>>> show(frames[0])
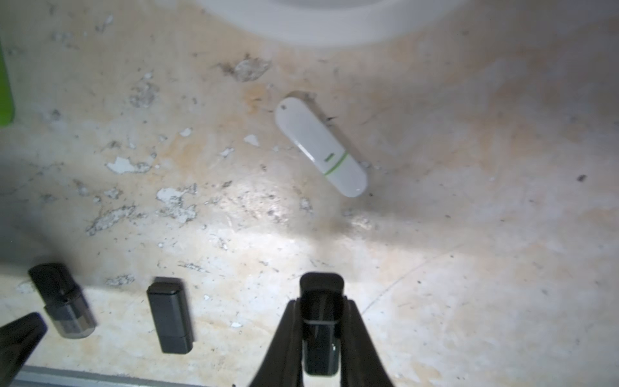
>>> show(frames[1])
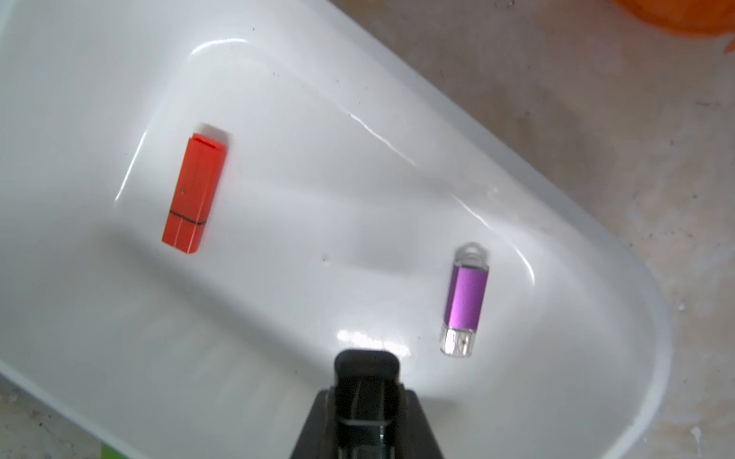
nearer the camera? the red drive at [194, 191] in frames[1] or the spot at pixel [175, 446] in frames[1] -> the spot at pixel [175, 446] in frames[1]
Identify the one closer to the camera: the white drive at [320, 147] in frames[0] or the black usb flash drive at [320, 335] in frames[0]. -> the black usb flash drive
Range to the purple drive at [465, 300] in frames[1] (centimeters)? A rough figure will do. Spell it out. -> sixteen centimetres
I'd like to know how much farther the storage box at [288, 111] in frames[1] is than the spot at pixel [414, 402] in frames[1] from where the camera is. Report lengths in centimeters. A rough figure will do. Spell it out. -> eight centimetres
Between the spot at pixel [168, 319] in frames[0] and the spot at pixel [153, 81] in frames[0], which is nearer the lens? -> the spot at pixel [153, 81] in frames[0]
